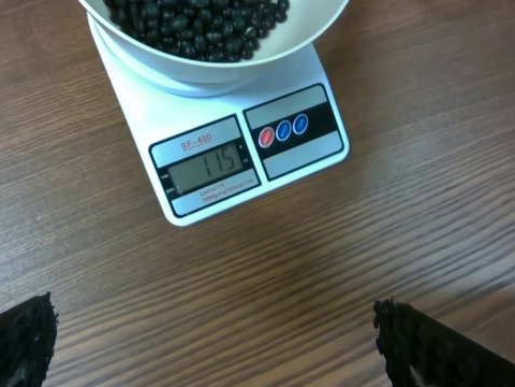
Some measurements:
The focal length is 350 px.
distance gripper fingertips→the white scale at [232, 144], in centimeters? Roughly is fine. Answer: 17
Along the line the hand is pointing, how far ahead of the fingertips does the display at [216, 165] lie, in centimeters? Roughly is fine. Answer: 16
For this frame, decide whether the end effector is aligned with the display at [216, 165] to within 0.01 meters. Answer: Nope.
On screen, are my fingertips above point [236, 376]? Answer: Yep.
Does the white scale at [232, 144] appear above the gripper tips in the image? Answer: Yep.
